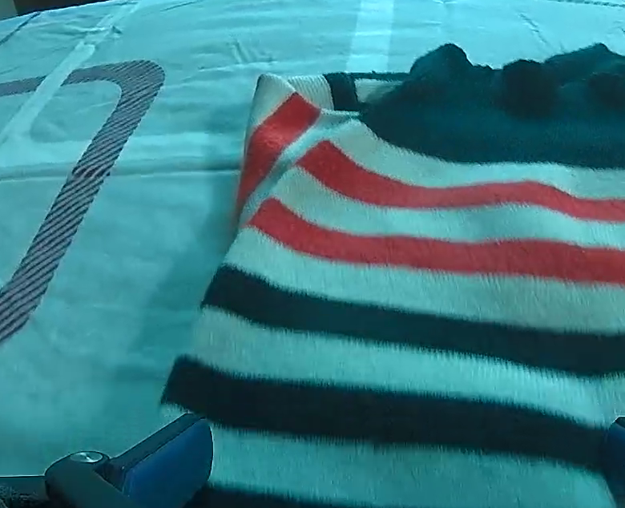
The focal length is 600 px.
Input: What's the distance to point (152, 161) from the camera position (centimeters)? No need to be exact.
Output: 31 centimeters
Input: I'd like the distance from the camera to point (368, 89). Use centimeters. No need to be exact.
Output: 31 centimeters
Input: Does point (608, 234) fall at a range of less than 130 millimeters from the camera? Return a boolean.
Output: False
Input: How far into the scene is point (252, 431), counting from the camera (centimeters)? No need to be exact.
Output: 16 centimeters
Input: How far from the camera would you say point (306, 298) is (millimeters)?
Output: 190 millimeters
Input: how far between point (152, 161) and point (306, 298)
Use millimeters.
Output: 160 millimeters
